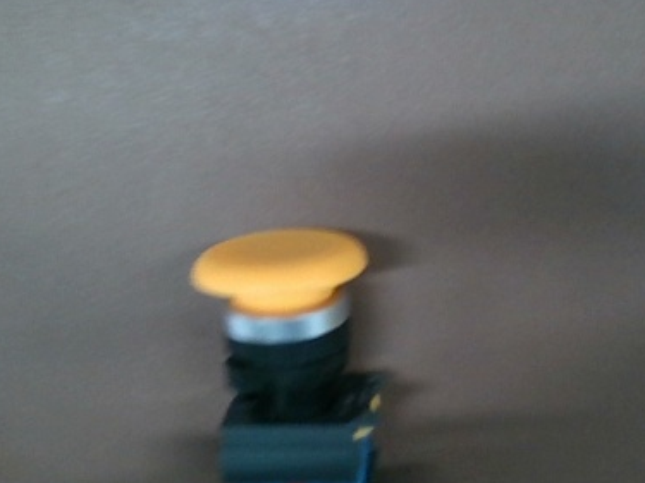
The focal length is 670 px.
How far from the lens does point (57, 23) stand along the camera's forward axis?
172mm

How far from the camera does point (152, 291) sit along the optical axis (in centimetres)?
18.1

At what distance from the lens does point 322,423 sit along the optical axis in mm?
152

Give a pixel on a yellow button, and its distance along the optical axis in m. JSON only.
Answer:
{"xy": [281, 263], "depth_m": 0.151}

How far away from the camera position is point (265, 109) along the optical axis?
16.7 cm

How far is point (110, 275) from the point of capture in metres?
0.182

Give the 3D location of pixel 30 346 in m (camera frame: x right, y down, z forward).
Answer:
(-0.081, 0.029, 0.189)

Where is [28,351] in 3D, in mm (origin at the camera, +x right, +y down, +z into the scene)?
(-82, 31, 190)

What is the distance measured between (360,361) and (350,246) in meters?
0.035

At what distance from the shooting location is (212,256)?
16.1 cm

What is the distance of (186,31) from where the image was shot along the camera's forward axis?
16.7 cm

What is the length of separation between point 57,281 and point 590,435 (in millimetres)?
148

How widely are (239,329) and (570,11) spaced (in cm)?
10.5

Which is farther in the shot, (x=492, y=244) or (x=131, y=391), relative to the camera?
(x=131, y=391)

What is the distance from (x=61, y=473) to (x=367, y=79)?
142 millimetres

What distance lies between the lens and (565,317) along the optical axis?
164 mm

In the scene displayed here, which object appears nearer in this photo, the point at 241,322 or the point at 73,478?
the point at 241,322

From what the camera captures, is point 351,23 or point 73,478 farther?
point 73,478
